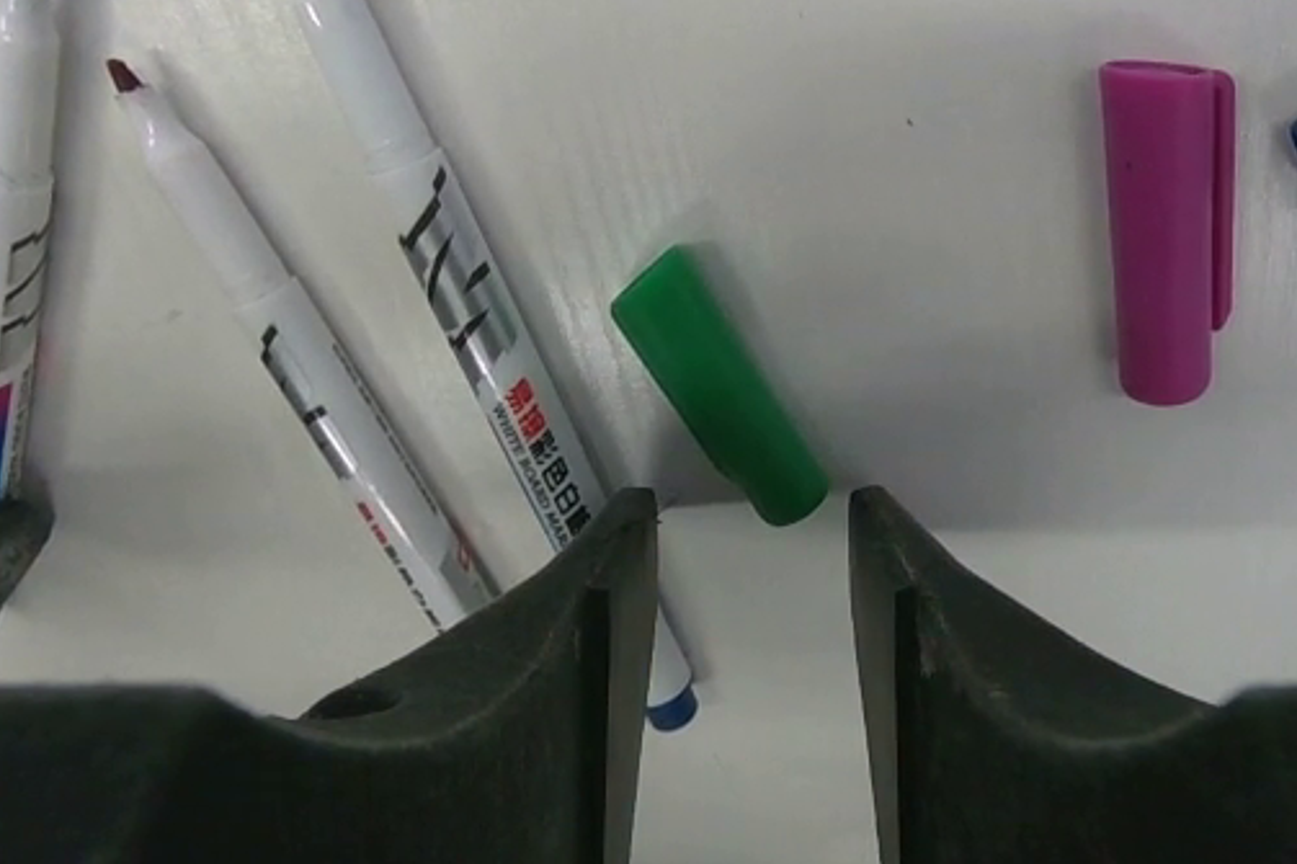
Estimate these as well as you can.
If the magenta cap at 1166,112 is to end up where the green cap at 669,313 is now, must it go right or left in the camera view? Left
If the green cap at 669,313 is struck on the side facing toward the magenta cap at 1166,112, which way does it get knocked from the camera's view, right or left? Left
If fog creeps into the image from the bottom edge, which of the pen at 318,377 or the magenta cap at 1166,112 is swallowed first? The pen
